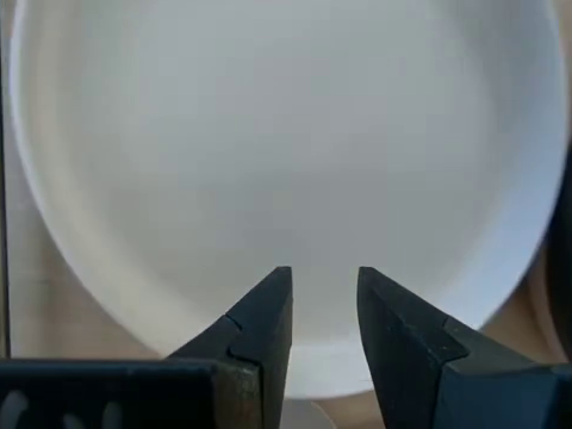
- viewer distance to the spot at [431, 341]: 0.066 m.
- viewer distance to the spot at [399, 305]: 0.081 m.
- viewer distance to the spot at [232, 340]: 0.064 m.
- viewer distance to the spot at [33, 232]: 0.274 m.
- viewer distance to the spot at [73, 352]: 0.287 m.
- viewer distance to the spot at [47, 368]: 0.035 m.
